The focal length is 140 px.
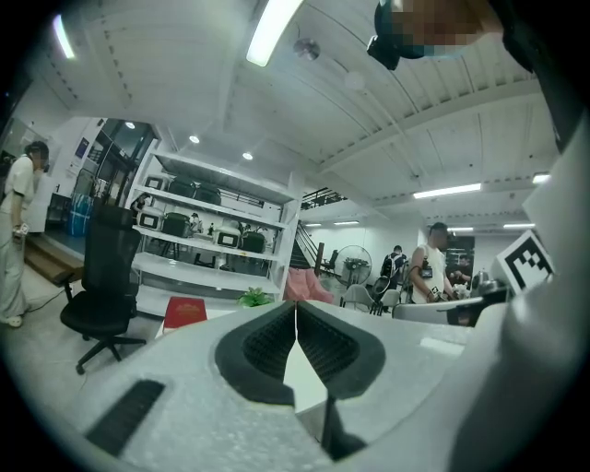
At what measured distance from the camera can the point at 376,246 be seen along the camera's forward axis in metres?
4.725

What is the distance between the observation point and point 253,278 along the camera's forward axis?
6.472ft

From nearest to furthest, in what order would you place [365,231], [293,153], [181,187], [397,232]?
[181,187] < [293,153] < [397,232] < [365,231]

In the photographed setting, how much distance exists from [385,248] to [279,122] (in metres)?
4.884

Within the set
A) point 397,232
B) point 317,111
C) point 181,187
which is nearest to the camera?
point 181,187

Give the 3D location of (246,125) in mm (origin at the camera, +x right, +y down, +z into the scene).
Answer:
(-826, -1795, 1944)

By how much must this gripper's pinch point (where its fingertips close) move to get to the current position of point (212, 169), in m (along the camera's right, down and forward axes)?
(-0.948, -0.767, 1.254)

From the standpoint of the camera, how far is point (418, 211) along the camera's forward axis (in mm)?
3742

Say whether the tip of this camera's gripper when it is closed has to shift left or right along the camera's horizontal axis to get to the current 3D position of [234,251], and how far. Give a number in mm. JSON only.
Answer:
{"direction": "left", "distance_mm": 688}

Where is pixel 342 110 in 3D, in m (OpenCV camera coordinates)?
(0.605, -1.579, 1.410)

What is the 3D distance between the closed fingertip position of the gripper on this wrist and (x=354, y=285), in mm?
2302

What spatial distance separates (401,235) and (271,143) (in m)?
4.745

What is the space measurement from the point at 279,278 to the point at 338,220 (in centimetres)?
496.2

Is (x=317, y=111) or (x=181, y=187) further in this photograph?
(x=317, y=111)

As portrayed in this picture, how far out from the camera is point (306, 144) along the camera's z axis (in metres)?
2.249

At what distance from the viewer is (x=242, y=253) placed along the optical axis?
59.43 inches

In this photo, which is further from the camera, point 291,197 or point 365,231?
point 365,231

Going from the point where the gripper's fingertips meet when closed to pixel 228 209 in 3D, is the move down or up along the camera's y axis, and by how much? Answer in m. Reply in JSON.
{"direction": "up", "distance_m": 0.298}

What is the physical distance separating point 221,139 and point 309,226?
243.11 inches

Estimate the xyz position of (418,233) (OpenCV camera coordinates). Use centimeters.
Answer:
(393.1, 5.3, 363.5)

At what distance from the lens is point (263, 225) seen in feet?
6.600

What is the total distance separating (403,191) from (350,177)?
142.5cm

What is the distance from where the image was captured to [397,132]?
1310 millimetres

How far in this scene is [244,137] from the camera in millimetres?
2076

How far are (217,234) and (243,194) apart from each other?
3.065 feet

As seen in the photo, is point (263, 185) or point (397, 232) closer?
point (263, 185)

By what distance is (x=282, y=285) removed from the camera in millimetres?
1757
